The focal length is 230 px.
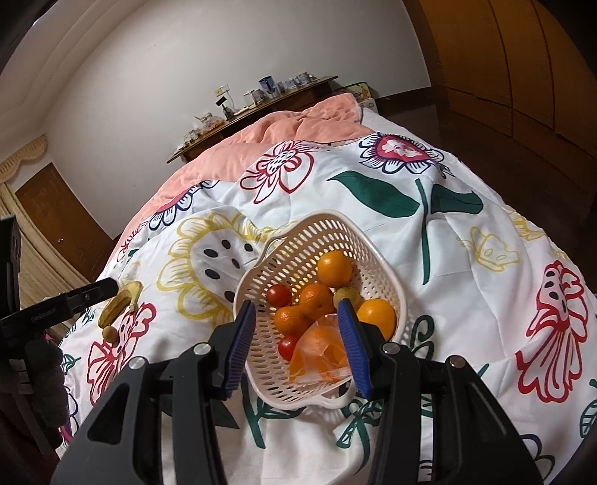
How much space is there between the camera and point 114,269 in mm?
558

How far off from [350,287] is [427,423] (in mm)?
158

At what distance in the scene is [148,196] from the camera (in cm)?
281.7

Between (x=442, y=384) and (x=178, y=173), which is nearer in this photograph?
(x=442, y=384)

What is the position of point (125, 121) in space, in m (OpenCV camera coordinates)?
(-2.239, -1.630, 2.044)

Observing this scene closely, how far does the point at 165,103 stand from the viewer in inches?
80.83

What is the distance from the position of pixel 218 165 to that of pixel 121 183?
3.058 meters

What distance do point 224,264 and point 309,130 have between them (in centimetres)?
65.7

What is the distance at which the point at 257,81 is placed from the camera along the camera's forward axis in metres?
2.106

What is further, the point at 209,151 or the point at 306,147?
the point at 209,151

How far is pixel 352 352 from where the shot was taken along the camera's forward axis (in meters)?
0.089

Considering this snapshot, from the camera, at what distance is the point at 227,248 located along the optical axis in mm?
329

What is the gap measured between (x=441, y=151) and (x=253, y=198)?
1.604 feet

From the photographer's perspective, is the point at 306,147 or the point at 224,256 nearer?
the point at 224,256

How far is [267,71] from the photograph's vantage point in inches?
80.32

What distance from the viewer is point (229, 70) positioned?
196.5cm

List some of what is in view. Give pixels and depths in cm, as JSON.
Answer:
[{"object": "small brown fruit", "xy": [110, 333], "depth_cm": 23.3}, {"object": "cream perforated basket", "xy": [299, 239], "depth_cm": 25.2}]

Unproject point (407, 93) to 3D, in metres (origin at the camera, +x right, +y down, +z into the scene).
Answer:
(1.464, -2.021, 2.289)
